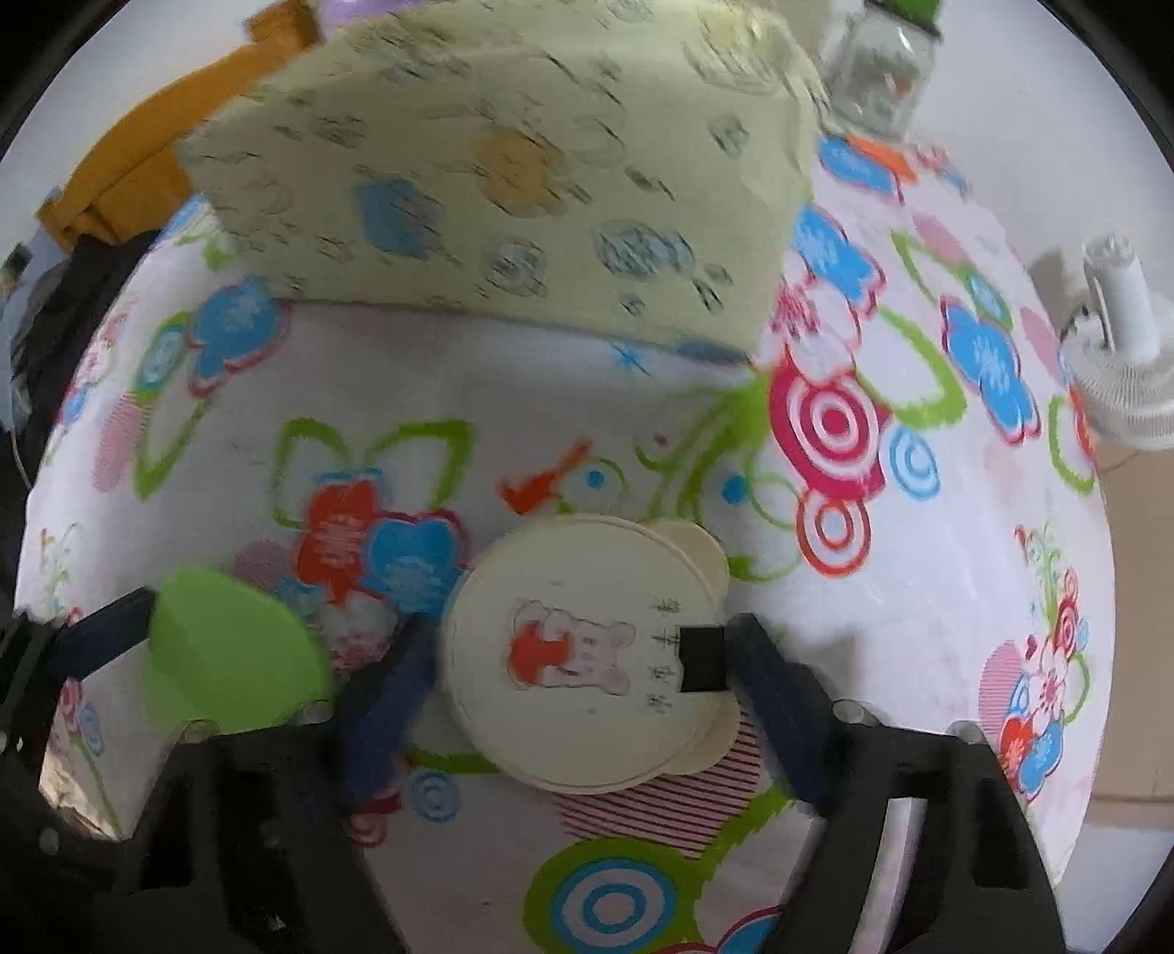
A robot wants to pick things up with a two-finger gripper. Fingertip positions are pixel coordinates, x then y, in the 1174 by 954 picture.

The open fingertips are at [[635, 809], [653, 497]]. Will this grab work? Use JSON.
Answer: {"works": true}

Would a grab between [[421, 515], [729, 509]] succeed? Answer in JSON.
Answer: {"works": false, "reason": "slips"}

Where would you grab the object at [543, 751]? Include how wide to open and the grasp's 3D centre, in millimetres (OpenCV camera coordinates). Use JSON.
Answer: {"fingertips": [[420, 657], [743, 640]], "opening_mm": 90, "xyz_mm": [0, 41, 115]}

